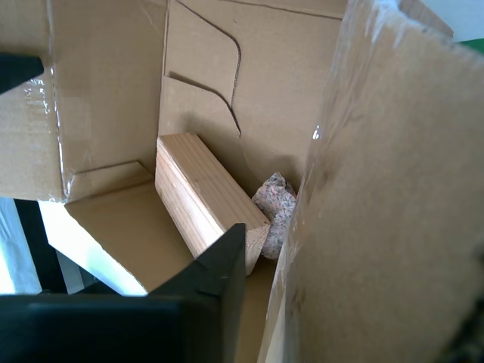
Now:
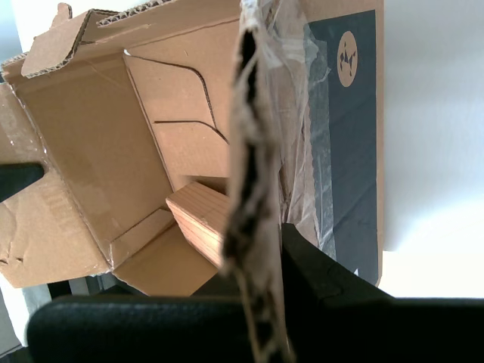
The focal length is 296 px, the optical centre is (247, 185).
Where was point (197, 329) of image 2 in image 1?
on the gripper
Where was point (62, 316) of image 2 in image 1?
on the gripper
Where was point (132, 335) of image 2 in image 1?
on the gripper
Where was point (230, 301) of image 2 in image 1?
on the gripper
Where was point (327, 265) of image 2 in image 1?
on the gripper
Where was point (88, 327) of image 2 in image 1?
on the gripper
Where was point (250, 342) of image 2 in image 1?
on the gripper
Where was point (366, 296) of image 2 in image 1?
on the gripper
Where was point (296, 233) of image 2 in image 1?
on the gripper
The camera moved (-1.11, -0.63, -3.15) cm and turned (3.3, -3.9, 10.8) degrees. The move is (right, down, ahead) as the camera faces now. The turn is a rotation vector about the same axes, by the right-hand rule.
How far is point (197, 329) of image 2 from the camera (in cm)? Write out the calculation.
In image 1: it moves with the camera, so can't triangulate
Depth ≈ 3.6 cm
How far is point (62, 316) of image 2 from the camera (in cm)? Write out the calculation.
In image 1: it moves with the camera, so can't triangulate
Depth ≈ 3.5 cm
